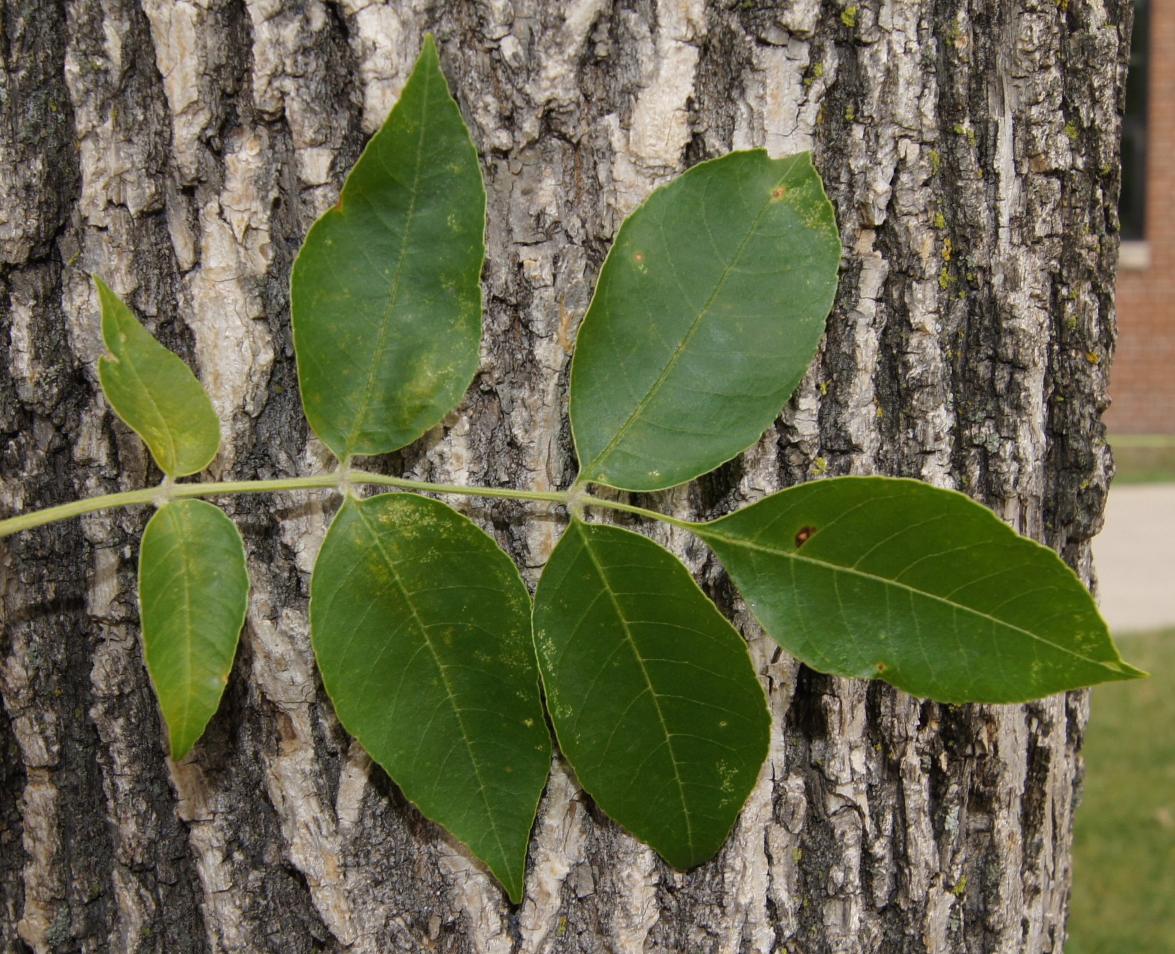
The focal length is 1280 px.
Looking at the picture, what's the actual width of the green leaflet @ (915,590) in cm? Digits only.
4.8

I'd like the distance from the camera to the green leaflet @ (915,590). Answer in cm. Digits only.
30.8

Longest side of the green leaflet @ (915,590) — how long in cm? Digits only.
11.3

